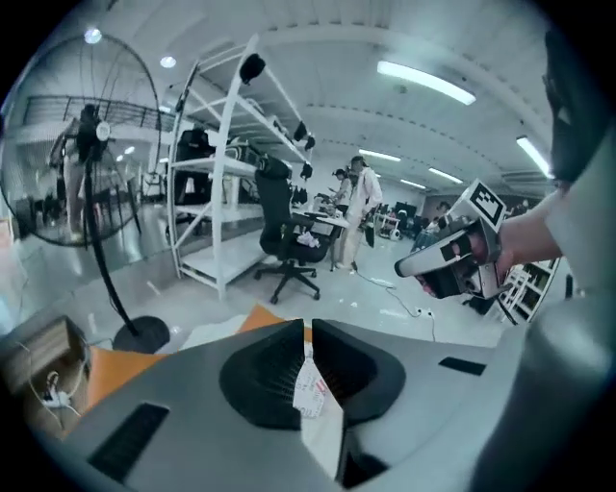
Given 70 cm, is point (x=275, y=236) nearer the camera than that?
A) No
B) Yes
A
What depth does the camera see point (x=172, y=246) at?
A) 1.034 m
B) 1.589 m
A
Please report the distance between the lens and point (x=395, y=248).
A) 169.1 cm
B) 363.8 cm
B
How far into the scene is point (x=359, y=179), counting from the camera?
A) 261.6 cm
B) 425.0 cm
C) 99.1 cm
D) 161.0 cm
D
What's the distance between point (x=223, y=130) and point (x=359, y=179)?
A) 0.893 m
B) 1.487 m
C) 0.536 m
B
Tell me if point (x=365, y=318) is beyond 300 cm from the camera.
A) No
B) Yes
A
